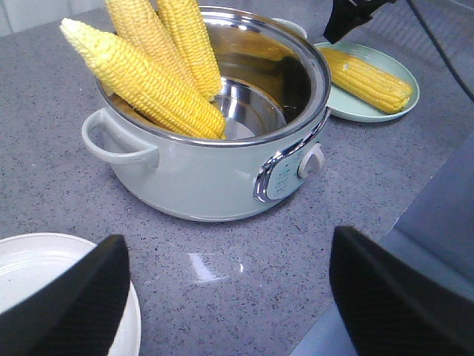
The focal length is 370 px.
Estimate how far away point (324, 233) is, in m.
0.415
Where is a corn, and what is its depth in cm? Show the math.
Pixel: (138, 79)
Endpoints: (127, 101), (155, 62)
Size in pixels = sqrt((155 - 127)^2 + (101 - 62)^2) = 48 px
Actual size ≈ 4.3 cm
Distance from the camera = focal length * actual size / size in pixels = 370 * 4.3 / 48 = 33.1 cm
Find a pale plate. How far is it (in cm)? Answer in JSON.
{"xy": [33, 259], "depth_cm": 35.1}
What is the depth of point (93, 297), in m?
0.090
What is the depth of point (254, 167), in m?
0.328
